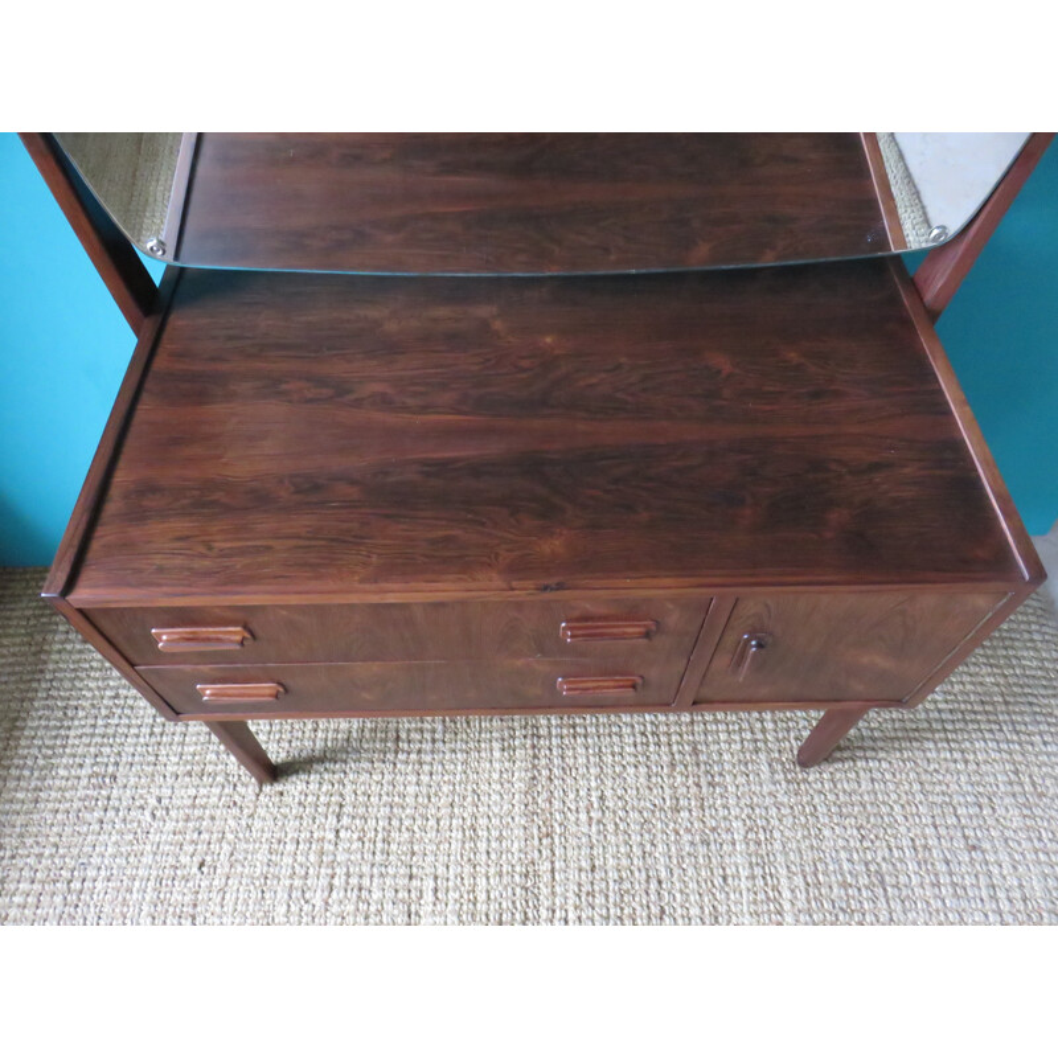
**Along the viewing direction, how far away is the mirror glass seen at (x=538, y=199)?
[a] 241.7cm
[b] 112.6cm**
[b] 112.6cm

**Depth to the rosewood dressing table seen at (x=532, y=435), please.
[a] 224.8cm
[b] 50.2cm
[c] 106.2cm**
[c] 106.2cm

**Please compute the straight-line distance between the rosewood dressing table seen at (x=532, y=435) and the mirror glass seen at (x=538, y=199).
[a] 23.6cm
[b] 45.5cm**
[a] 23.6cm

